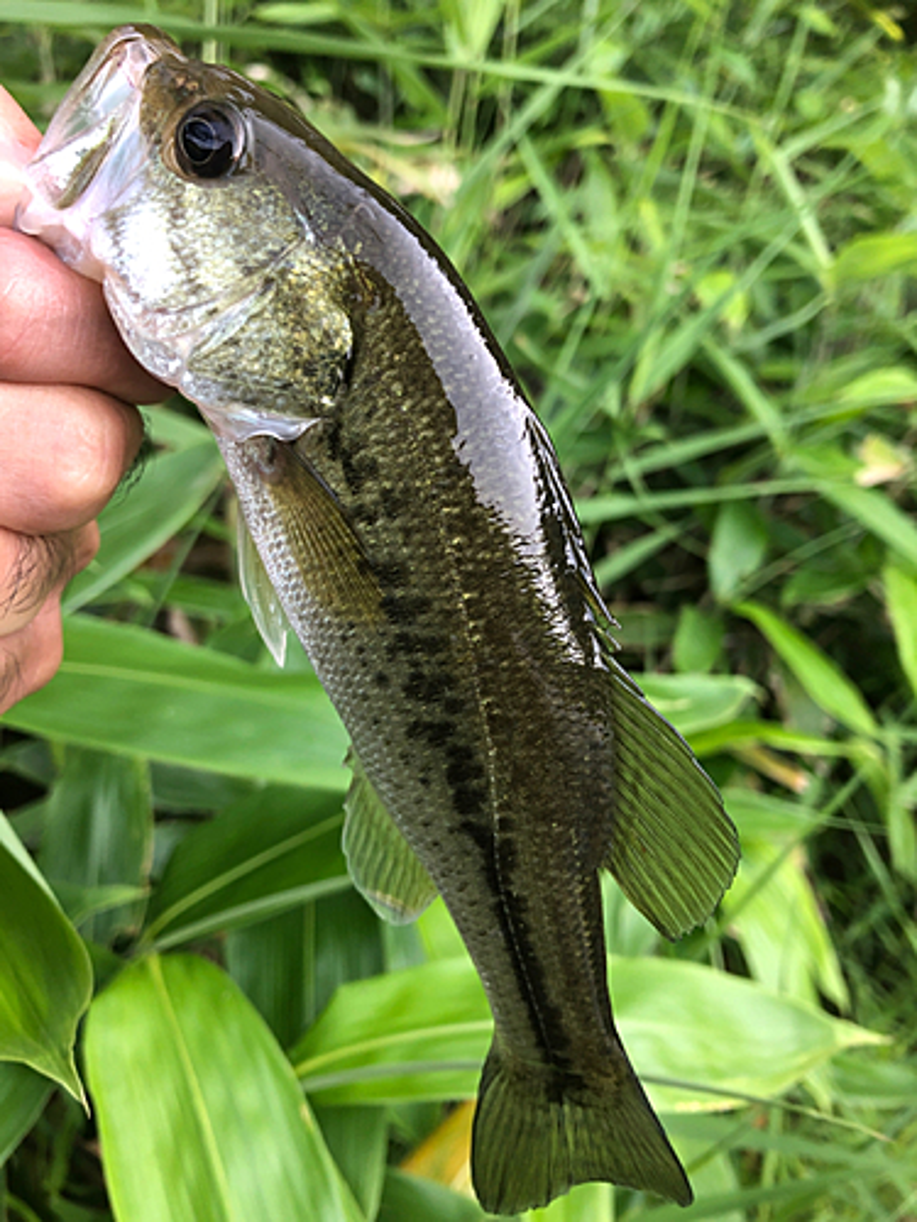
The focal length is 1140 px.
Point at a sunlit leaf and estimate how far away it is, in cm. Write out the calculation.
Position in the image: (649, 1013)
Endpoints: (297, 1047), (879, 1037)
Size in the image = sqrt((879 - 297)**2 + (1047 - 1037)**2) = 582 px
Actual size ~ 13.0 cm
Depth = focal length * actual size / size in the image = 1140 * 13.0 / 582 = 25.5 cm
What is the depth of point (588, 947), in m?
0.183
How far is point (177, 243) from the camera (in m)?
0.163
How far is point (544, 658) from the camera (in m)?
0.169
